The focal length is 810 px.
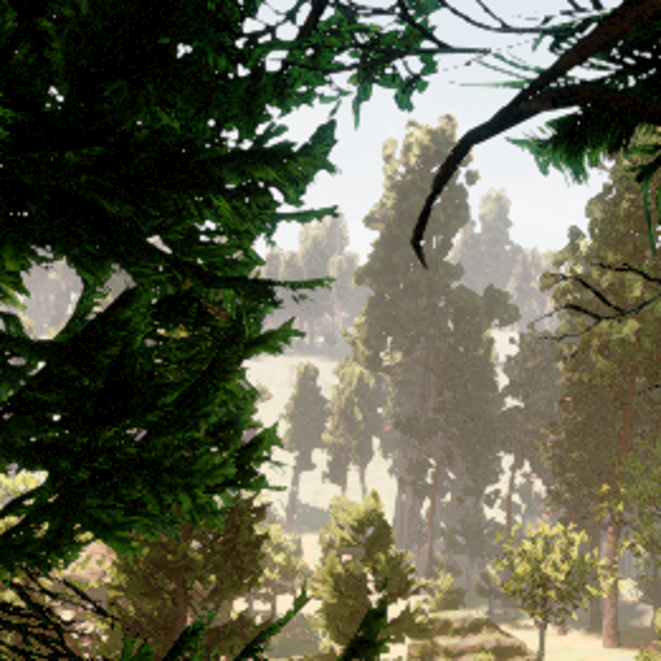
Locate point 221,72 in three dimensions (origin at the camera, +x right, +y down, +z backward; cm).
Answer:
(-61, -145, -514)

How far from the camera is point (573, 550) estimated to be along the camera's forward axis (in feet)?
155

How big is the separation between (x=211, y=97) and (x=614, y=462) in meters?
65.8

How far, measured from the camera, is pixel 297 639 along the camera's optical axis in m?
65.7

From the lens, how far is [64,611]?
242ft

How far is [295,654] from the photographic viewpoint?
2408 inches

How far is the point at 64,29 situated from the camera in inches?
189

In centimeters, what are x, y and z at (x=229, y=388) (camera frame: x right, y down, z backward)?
(-87, 57, -729)

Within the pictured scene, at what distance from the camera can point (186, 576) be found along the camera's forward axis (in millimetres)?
32855

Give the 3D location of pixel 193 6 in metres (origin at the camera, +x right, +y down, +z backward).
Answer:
(-0.75, -1.78, -5.11)

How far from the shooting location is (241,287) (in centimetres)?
546

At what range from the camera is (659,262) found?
6172cm

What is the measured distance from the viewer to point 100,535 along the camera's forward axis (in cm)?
540
